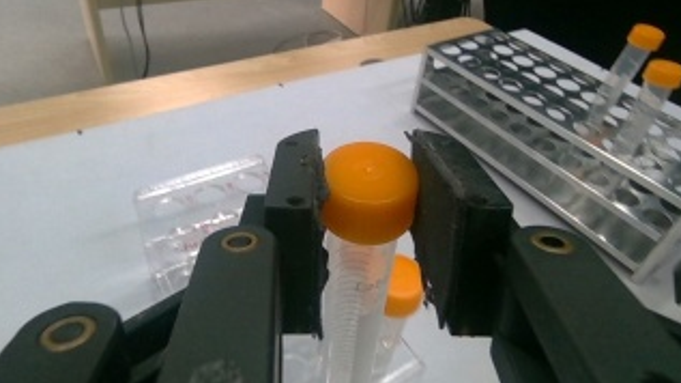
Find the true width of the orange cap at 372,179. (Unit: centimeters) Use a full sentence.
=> The physical width of the orange cap at 372,179 comes out to 1.8cm.
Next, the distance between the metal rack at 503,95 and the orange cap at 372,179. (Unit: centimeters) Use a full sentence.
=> The real-world distance between the metal rack at 503,95 and the orange cap at 372,179 is approximately 31.4cm.
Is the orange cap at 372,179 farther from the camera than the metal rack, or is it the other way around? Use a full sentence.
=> Measured from the camera, the farther of the orange cap at 372,179 and the metal rack is the metal rack.
